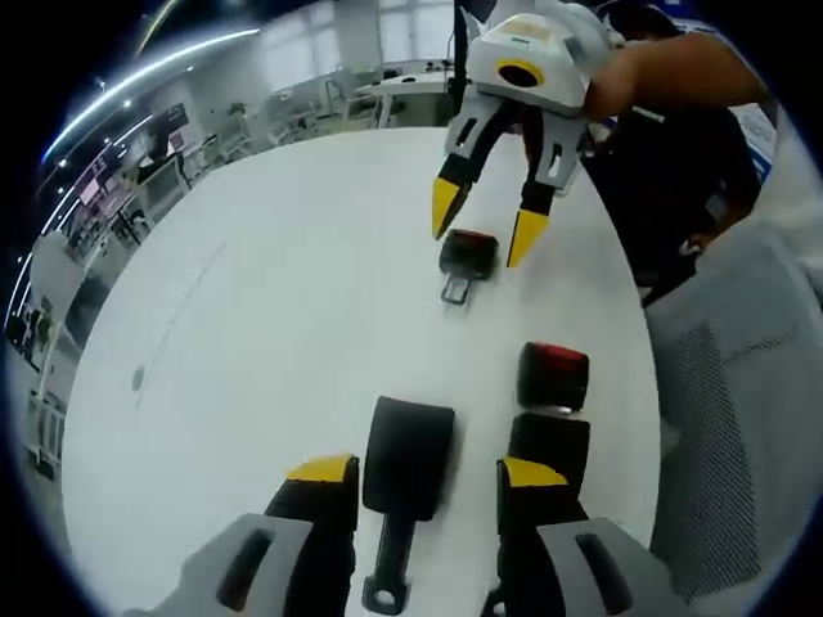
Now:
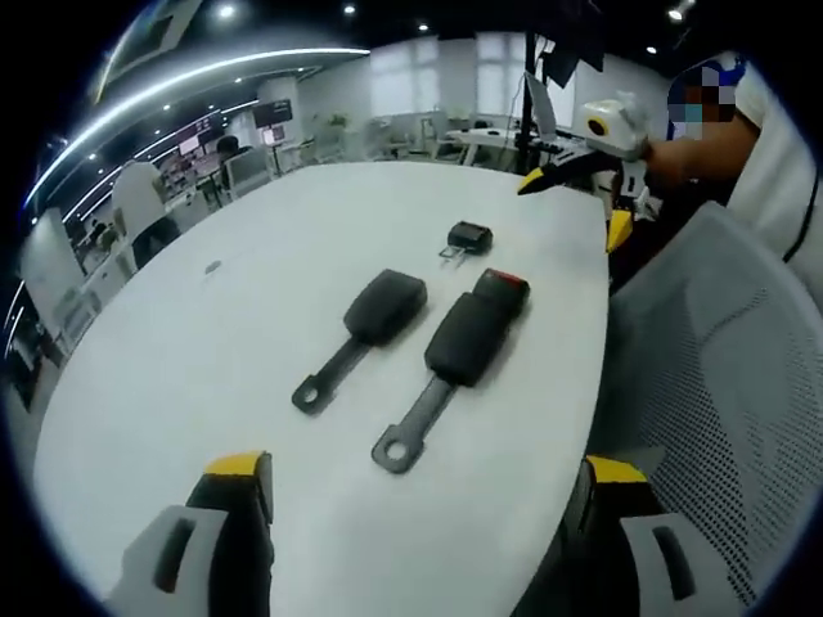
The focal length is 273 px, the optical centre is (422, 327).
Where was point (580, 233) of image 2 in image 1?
[582, 216]
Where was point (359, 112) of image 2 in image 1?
[257, 93]
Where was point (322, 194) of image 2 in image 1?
[232, 222]
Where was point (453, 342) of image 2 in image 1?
hidden
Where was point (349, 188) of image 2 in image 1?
[263, 202]
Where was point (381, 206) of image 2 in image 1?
[316, 228]
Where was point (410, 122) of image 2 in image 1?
[314, 88]
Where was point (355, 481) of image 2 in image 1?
out of view
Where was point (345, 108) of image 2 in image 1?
[241, 94]
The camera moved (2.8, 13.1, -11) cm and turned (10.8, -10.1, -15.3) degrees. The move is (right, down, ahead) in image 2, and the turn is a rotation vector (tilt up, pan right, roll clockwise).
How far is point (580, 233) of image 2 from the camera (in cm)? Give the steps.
Match in image 1: (582, 216)
Lens distortion: too large to triangulate
Estimated depth ≈ 38.4 cm
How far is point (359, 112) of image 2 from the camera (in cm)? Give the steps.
Match in image 1: (257, 93)
Lens distortion: too large to triangulate
Estimated depth ≈ 254.6 cm
